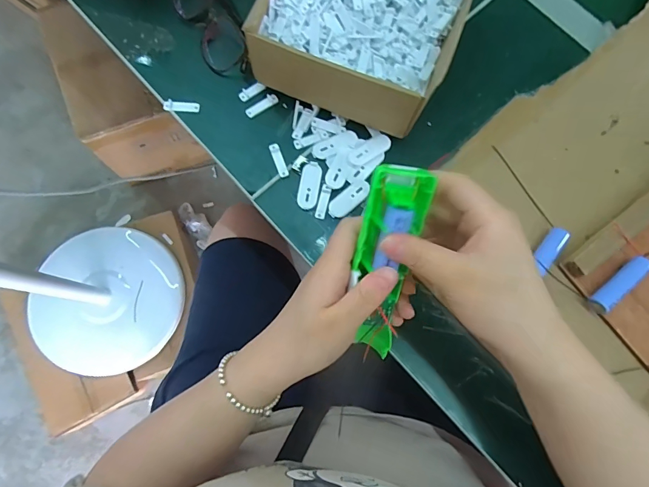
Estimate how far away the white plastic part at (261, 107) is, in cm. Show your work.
Opposite edges: (246, 115), (276, 96)
Real span ≈ 3.8 cm
Apparent span = √((276 − 246)² + (115 − 96)²) = 36 px
Focal length ≈ 390 px
Distance from the camera = focal length × real span ÷ apparent span = 390 × 3.8 ÷ 36 = 41.2 cm
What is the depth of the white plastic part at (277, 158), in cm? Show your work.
Opposite edges: (272, 143), (285, 177)
Real span ≈ 3.7 cm
Apparent span = √((285 − 272)² + (177 − 143)²) = 36 px
Distance from the camera = focal length × real span ÷ apparent span = 390 × 3.7 ÷ 36 = 40.1 cm
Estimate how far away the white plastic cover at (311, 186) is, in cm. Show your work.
Opposite edges: (314, 162), (304, 210)
Real span ≈ 5.1 cm
Apparent span = √((314 − 304)² + (210 − 162)²) = 49 px
Distance from the camera = focal length × real span ÷ apparent span = 390 × 5.1 ÷ 49 = 40.6 cm
